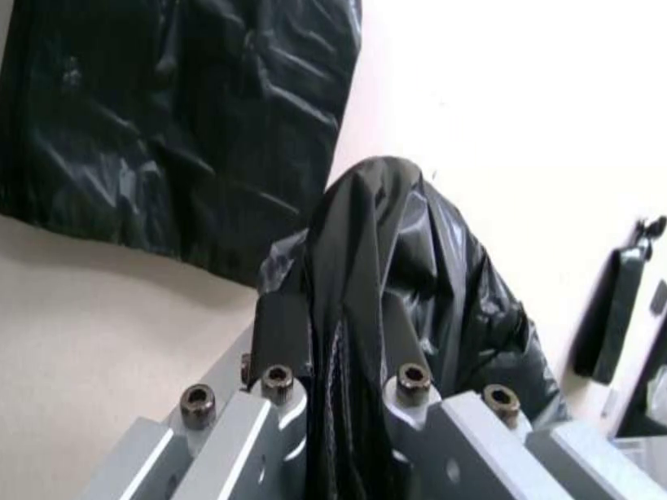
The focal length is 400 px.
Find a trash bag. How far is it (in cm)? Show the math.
Pixel: (164, 122)
Opposite edges: (0, 75), (336, 141)
Span in the image = √((336 - 0)² + (141 - 75)²) = 342 px
True span ≈ 31.1 cm
Distance = focal length × true span / span in the image = 400 × 31.1 / 342 = 36.4 cm
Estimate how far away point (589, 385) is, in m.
1.270
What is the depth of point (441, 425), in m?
0.082
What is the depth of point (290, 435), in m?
0.093
